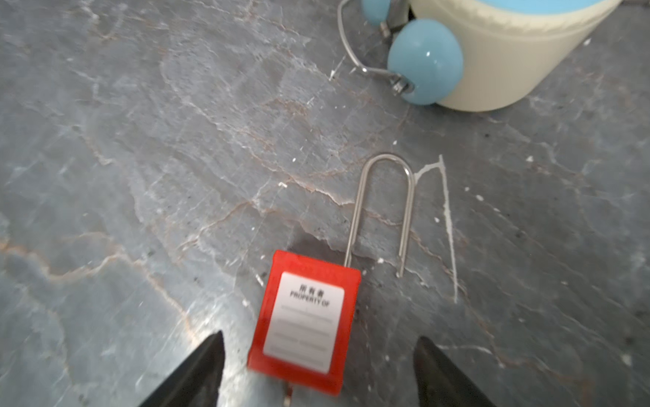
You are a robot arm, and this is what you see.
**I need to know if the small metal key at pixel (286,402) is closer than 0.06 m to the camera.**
No

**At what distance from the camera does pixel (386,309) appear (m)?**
About 0.121 m

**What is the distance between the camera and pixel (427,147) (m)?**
About 0.137 m

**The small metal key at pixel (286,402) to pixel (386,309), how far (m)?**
About 0.060 m

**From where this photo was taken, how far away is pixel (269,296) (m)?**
About 0.104 m

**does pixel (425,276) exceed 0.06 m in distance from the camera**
Yes

